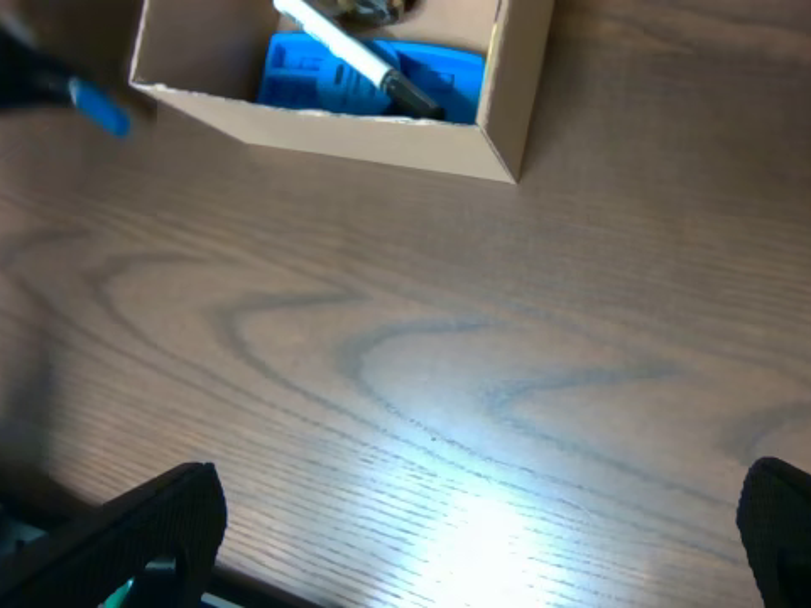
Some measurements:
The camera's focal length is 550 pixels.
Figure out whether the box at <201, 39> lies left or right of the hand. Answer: Left.
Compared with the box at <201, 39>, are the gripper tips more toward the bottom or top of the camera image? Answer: Bottom.
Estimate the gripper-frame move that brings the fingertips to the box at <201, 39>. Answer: 6.4 in to the left / 3.1 in up / 10.9 in forward.
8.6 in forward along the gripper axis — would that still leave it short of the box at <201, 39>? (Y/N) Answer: Y
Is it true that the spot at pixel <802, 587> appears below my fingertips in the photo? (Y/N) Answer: Y.
